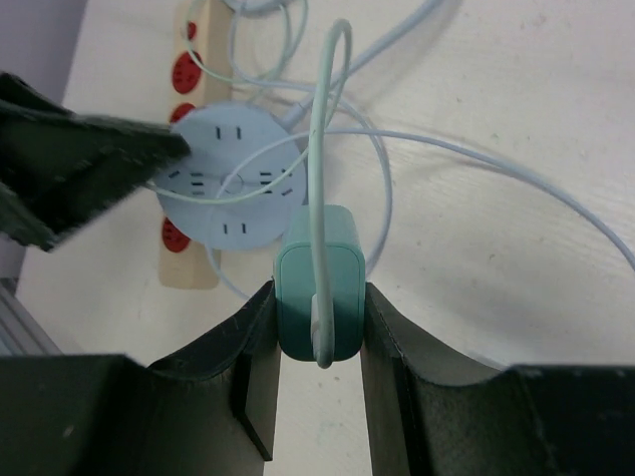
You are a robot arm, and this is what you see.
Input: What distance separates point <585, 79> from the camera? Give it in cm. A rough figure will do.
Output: About 21 centimetres
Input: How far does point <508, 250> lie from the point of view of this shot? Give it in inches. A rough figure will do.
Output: About 9 inches
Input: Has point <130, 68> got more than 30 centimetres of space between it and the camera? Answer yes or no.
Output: Yes
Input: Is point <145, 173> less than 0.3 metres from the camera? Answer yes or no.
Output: Yes
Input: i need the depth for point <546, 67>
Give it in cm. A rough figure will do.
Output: About 22 centimetres
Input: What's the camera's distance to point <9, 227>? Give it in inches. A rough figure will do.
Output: About 8 inches
